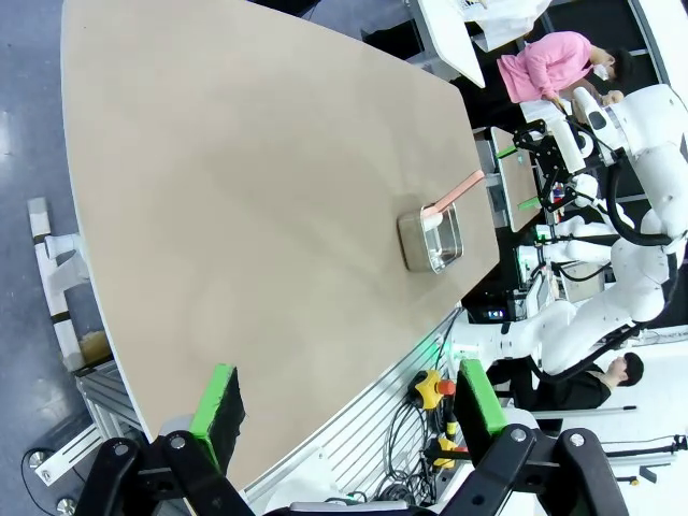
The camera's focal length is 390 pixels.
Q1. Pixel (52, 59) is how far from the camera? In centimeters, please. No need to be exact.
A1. It's 94 centimeters away.

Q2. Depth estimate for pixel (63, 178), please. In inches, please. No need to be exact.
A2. Roughly 40 inches from the viewpoint.

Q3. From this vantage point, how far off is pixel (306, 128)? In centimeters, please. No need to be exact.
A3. I'd estimate 53 centimeters.

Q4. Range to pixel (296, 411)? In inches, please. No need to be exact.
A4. I'd estimate 18 inches.

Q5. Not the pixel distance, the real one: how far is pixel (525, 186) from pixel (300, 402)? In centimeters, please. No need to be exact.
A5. I get 247 centimeters.

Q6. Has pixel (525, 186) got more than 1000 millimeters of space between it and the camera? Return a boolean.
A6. True

